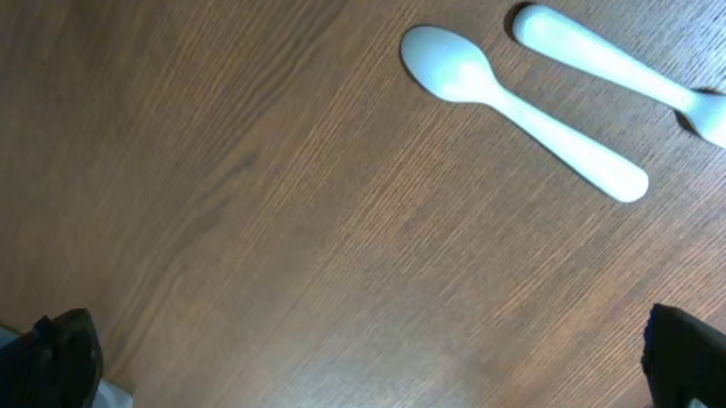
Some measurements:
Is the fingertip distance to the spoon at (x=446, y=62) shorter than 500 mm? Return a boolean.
true
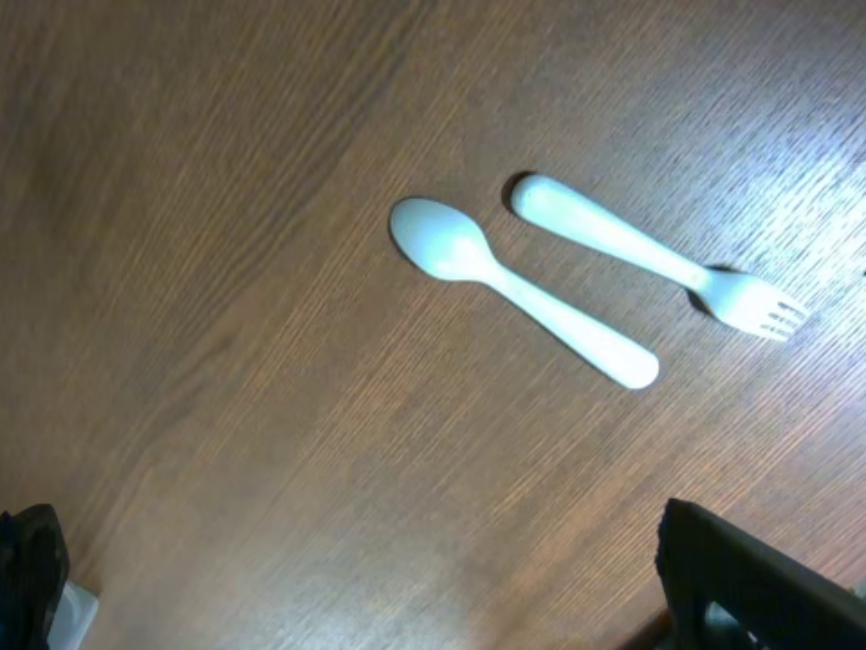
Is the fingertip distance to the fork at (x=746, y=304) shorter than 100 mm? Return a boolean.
false
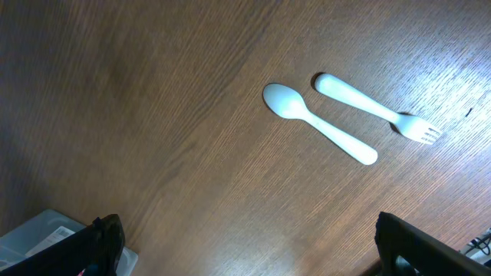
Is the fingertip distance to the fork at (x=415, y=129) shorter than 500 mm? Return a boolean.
true
